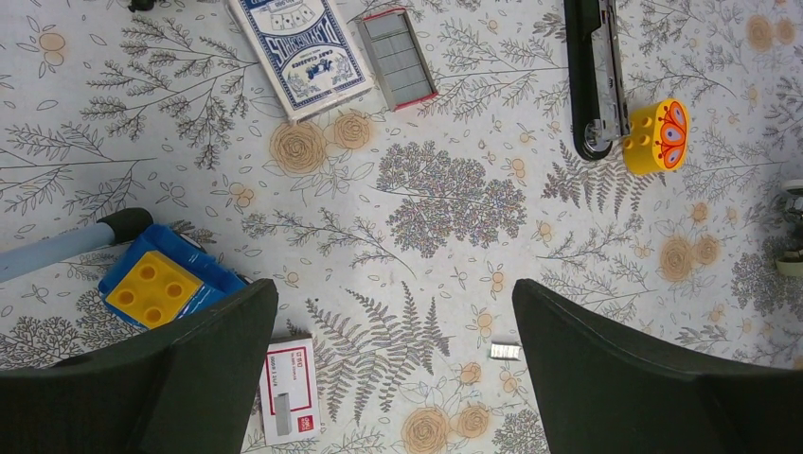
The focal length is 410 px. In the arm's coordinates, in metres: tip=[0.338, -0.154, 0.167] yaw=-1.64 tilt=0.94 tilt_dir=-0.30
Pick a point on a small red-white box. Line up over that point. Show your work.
Small red-white box: at (288, 385)
Spot straight below the gripper: (335, 263)
Offset right in the image ≈ -0.033 m
Offset up in the image ≈ -0.082 m
Image right, in the arm's axes = (cos(yaw), sin(yaw)) = (cos(-1.64), sin(-1.64)) = (-0.069, -0.998)
Image up, in the arm's axes = (-sin(yaw), cos(yaw)) = (0.998, -0.069)
Move = offset right × image right + offset up × image up = -0.033 × (-0.069, -0.998) + (-0.082) × (0.998, -0.069) = (-0.080, 0.039) m
Goal = tip + move = (0.338, -0.154) + (-0.080, 0.039) = (0.258, -0.115) m
Distance to move = √((-0.080)² + 0.039²) = 0.089 m
Lined up before moving (within 0.02 m)? 0.089 ≥ 0.02, so no
